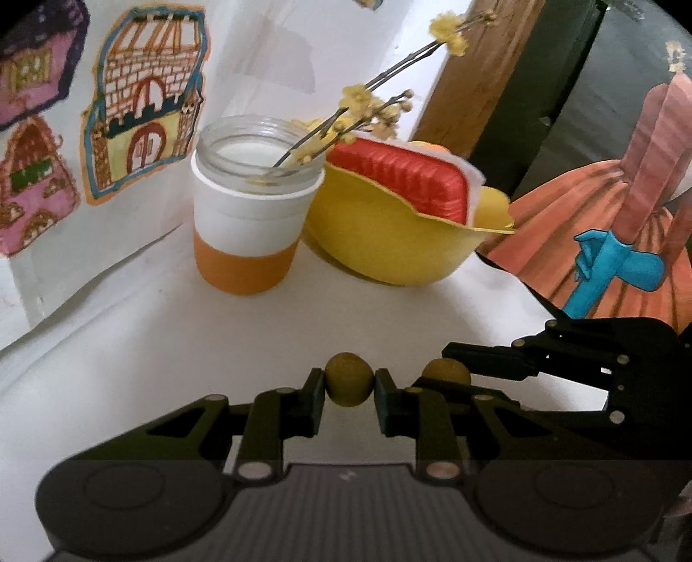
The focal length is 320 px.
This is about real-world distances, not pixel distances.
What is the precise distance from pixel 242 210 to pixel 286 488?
0.14 meters

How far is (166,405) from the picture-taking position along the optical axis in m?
0.15

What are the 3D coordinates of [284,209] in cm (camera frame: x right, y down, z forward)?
(-3.6, -5.0, 17.2)

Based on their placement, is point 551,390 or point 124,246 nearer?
point 124,246

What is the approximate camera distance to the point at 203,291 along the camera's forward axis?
21.2 cm

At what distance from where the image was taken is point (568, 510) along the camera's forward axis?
0.122 ft

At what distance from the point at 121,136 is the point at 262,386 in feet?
0.53

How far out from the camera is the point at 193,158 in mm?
160

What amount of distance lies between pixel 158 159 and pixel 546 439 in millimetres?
213

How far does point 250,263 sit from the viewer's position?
19.7cm

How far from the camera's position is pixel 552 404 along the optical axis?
0.26 meters

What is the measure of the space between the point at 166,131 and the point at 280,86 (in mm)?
110

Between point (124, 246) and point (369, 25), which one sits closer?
point (124, 246)

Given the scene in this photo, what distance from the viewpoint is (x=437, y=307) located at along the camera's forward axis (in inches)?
11.63

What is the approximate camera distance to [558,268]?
1.865 ft

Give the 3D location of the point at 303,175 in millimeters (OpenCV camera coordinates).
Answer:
(-26, -70, 171)

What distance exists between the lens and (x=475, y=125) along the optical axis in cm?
32.7

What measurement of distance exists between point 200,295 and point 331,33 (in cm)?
24.5

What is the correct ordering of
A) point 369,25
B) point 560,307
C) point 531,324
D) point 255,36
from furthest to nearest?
1. point 560,307
2. point 531,324
3. point 369,25
4. point 255,36

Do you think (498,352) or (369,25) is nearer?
(498,352)

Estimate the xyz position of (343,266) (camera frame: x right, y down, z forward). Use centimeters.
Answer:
(-0.5, -3.0, 28.9)

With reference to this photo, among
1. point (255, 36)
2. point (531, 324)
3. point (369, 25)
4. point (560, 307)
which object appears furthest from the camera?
point (560, 307)

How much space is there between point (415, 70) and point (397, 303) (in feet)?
0.97
